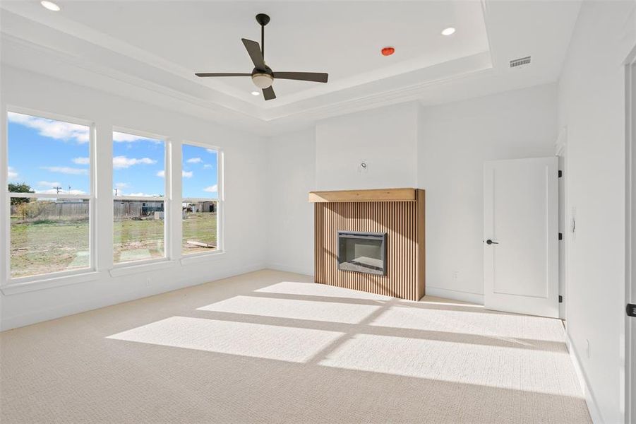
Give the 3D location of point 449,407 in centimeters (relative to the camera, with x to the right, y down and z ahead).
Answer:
(88, 131, 212)

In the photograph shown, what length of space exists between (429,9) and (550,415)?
3.35 meters

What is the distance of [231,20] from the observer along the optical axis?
3135 millimetres

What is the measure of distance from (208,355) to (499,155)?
423 cm

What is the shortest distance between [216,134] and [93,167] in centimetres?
210

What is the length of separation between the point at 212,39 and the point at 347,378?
3.64 meters

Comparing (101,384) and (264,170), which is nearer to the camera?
(101,384)

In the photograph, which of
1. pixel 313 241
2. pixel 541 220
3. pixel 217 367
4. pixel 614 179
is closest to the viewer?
pixel 614 179

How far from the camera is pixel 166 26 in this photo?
10.6 feet

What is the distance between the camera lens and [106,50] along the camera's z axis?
142 inches

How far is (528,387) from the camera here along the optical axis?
2.34m

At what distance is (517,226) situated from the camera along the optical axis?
394 cm

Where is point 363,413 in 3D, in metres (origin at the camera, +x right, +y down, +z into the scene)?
(0.30, 1.32, 2.06)

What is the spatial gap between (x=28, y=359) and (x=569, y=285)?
4.90 m

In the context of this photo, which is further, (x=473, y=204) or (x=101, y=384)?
(x=473, y=204)

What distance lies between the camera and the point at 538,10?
253cm

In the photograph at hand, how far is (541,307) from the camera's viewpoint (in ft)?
12.5

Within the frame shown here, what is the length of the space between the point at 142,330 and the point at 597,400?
154 inches

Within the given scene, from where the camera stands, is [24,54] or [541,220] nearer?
[24,54]

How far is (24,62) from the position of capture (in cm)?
337

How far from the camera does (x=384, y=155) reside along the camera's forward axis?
4.89 m

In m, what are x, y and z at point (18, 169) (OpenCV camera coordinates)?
(-3.47, -0.50, 3.66)

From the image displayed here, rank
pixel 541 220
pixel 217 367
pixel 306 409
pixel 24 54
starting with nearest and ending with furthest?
pixel 306 409 → pixel 217 367 → pixel 24 54 → pixel 541 220
